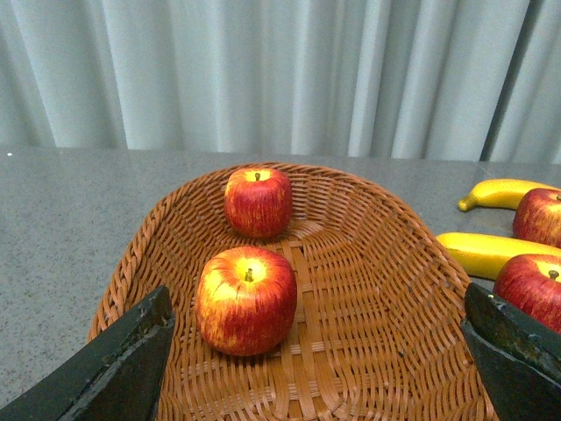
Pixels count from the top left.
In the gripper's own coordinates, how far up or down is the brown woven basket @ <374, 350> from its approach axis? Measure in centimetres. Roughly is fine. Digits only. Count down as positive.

14

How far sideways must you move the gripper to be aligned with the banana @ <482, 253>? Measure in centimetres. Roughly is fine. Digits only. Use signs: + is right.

19

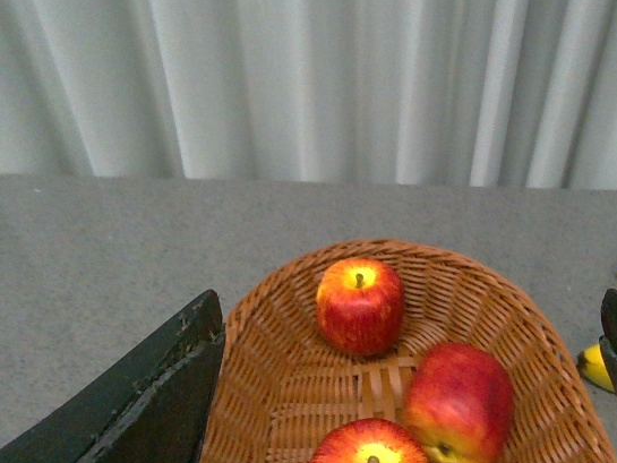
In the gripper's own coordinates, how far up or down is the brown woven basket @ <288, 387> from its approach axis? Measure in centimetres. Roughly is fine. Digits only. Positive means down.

22

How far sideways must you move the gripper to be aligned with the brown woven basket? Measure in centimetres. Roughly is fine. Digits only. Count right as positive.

-6

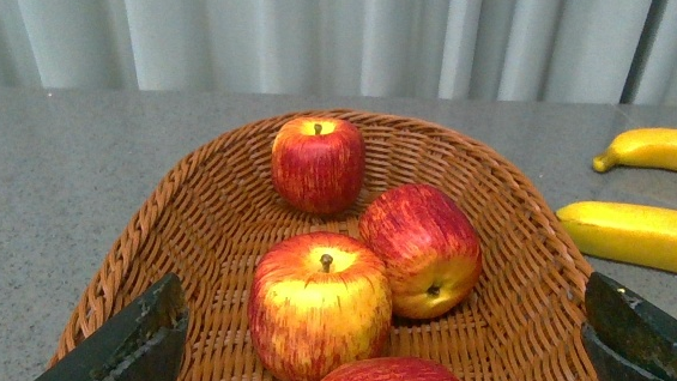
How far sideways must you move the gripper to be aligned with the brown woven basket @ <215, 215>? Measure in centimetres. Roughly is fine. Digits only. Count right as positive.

-9

